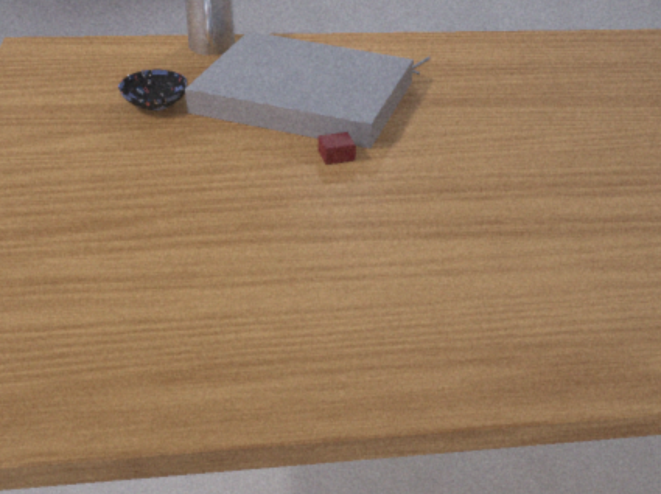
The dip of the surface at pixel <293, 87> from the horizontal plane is 0 degrees.
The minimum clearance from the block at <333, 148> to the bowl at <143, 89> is 194 millimeters.
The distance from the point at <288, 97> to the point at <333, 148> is 114 millimeters.
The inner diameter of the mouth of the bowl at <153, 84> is 82 millimeters.
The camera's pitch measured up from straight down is 52 degrees.
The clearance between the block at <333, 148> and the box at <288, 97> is 7 millimeters.
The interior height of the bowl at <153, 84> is 27 millimeters.
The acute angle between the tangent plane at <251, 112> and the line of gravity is 0 degrees.
